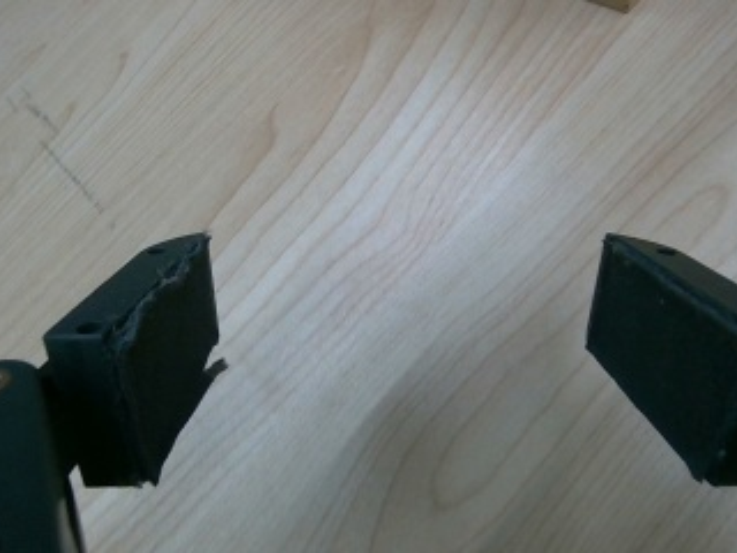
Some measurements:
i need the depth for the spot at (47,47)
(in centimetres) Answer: From where the picture was taken, the spot at (47,47) is about 24.9 cm away.
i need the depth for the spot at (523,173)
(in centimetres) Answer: From where the picture was taken, the spot at (523,173) is about 14.2 cm away.
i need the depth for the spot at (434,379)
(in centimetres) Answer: From where the picture was taken, the spot at (434,379) is about 12.7 cm away.
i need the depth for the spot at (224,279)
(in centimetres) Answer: From where the picture was taken, the spot at (224,279) is about 15.9 cm away.
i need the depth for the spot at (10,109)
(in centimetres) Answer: From where the picture was taken, the spot at (10,109) is about 23.8 cm away.
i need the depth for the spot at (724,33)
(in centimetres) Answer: From where the picture was taken, the spot at (724,33) is about 14.0 cm away.
